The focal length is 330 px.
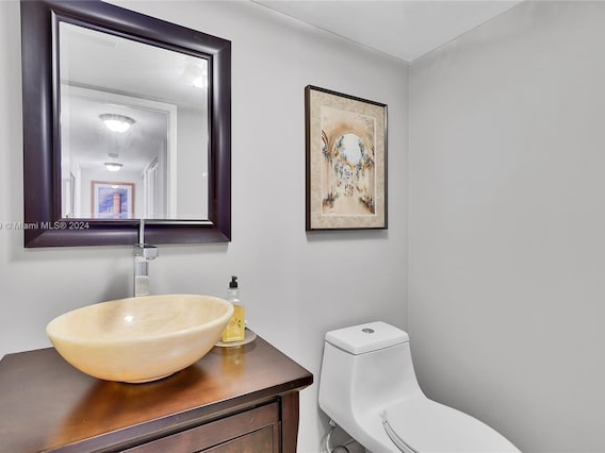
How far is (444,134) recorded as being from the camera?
1711 mm

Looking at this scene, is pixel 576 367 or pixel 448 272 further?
pixel 448 272

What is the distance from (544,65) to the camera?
1.34 m

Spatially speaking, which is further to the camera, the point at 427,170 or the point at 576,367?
the point at 427,170

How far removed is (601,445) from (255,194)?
1.55 meters

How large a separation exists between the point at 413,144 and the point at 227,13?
1.16 m

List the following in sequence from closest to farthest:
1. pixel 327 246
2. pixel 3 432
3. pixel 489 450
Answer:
pixel 3 432
pixel 489 450
pixel 327 246

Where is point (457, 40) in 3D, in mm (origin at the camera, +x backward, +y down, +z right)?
(-1650, -917, 763)

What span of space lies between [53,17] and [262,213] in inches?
36.0

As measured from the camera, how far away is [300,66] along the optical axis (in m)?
1.49

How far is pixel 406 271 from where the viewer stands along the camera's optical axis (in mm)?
1912

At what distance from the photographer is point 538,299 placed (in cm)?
136

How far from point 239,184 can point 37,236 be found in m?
0.67

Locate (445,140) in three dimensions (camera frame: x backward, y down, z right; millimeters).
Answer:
(-1707, -438, 730)

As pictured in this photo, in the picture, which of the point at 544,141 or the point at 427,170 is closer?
the point at 544,141

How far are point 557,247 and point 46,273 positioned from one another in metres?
1.80

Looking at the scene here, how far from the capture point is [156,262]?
1.16 m

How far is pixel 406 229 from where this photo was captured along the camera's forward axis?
1913mm

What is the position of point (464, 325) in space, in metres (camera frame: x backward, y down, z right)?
(-1.64, 0.49, 0.79)

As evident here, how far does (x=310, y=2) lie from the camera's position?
4.48 ft

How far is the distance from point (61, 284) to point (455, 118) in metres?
1.79

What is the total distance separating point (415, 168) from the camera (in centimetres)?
187

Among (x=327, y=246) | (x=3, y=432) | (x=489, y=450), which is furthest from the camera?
(x=327, y=246)
